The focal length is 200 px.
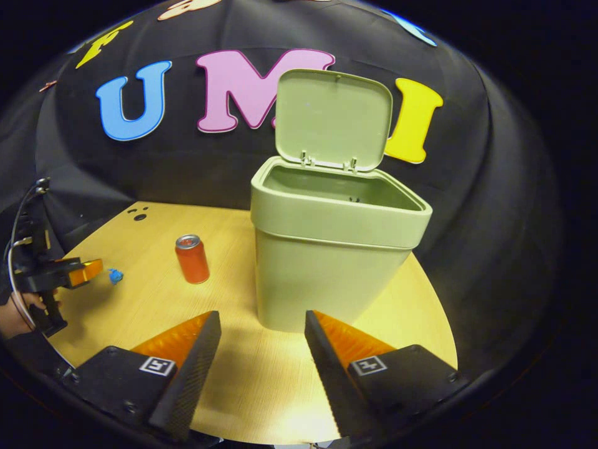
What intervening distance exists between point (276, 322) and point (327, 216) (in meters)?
0.231

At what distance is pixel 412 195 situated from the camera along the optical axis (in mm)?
219

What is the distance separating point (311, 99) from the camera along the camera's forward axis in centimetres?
26.6

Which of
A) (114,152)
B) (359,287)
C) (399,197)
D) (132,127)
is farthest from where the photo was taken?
(114,152)

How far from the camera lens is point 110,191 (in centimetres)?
56.9

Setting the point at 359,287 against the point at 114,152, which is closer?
the point at 359,287

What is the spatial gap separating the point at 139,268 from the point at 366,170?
59.3 centimetres

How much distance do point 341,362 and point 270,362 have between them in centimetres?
26.3

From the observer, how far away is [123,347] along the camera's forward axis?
19.0 cm

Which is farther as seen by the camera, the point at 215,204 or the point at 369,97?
the point at 215,204

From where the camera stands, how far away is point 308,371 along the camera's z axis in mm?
245

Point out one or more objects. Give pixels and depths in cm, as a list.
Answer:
- bin (331, 249): 19.2 cm
- paper (115, 275): 33.3 cm
- can (192, 259): 35.6 cm

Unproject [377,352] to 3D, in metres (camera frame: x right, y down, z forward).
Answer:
(0.048, 0.077, 0.082)

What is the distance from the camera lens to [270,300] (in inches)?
9.96

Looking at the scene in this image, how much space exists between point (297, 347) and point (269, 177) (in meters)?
0.326

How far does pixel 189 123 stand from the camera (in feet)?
1.417

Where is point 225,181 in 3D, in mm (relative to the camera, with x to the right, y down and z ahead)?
(-228, -159, 592)

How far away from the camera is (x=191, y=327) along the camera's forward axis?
0.098m
